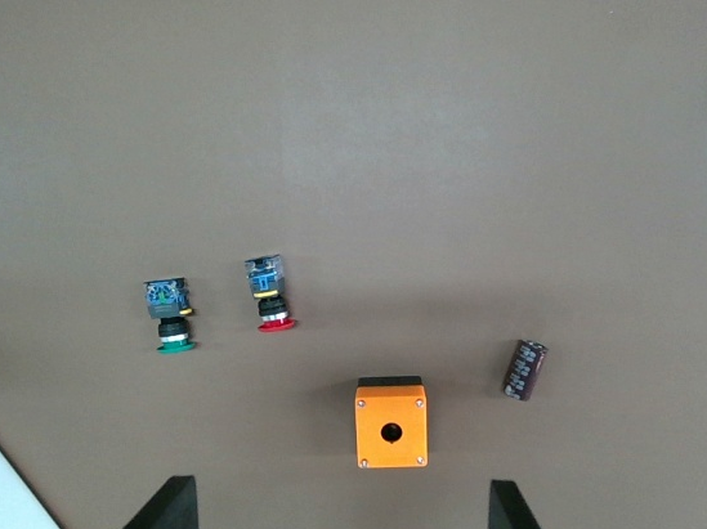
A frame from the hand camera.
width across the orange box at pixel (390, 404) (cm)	7.1
